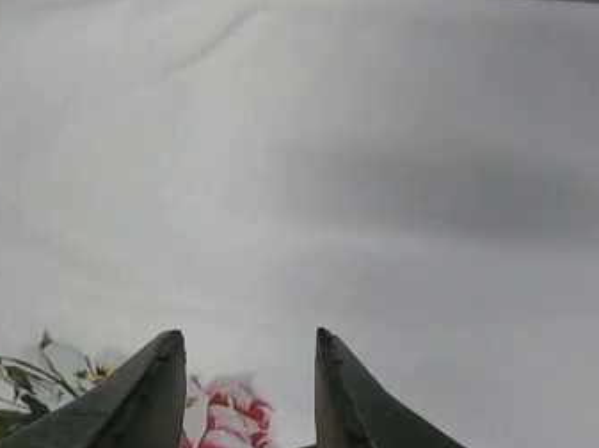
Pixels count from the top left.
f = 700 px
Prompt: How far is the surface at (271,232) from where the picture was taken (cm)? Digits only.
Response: 22.5

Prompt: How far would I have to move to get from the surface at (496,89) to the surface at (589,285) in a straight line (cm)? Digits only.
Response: 7.3

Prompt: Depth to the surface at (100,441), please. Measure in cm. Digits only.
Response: 8.6

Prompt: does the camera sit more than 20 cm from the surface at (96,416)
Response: No

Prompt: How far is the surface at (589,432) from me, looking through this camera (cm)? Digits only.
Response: 24.9

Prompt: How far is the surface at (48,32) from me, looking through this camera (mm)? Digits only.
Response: 206

